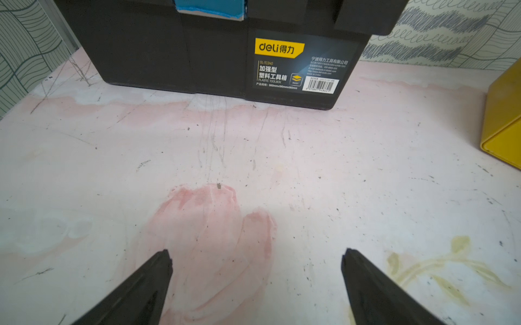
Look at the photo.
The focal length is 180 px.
How far does the hand need to go straight ahead to be even with the yellow tag at <272, 48>? (in cm) Roughly is fine.
Answer: ~17 centimetres
how far from the white barcode sticker at <317, 85> are the gripper tips right now
(in cm) Roughly is fine.
Answer: ~21 centimetres
Sideways and up-down adjustment to point the claw at the yellow tag at <272, 48>? (in cm) Roughly is fine.
Answer: right 2 centimetres, then up 10 centimetres
